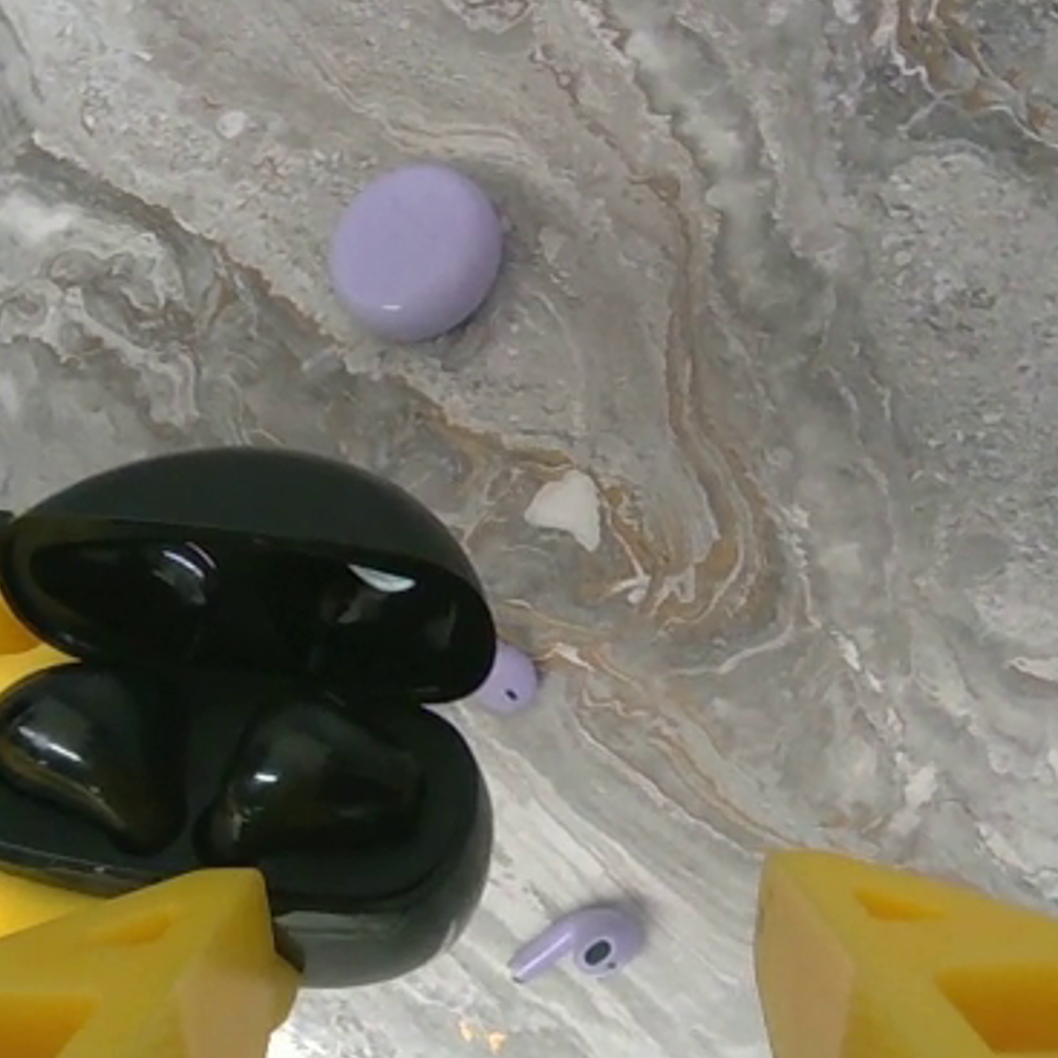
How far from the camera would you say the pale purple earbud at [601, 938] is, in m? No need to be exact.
0.25

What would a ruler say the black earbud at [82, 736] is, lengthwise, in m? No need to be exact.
0.02

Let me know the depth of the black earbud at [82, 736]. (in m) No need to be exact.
0.10

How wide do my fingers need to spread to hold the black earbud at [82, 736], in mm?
12

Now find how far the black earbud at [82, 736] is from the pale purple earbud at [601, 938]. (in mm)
179

